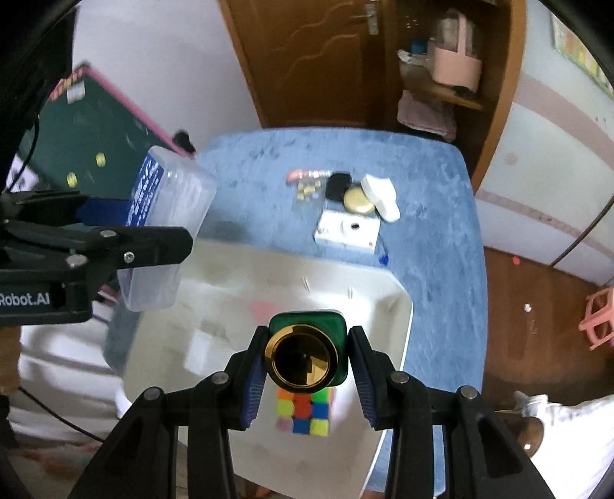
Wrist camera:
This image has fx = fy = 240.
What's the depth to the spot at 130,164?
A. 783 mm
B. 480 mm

B. 480 mm

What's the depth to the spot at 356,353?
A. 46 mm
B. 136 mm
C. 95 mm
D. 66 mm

C. 95 mm

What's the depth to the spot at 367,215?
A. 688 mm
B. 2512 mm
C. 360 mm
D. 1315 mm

C. 360 mm

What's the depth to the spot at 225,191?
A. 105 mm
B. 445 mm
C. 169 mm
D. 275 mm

B. 445 mm

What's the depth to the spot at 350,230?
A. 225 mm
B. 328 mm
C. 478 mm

B. 328 mm

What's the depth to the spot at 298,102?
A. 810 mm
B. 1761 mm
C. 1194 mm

C. 1194 mm

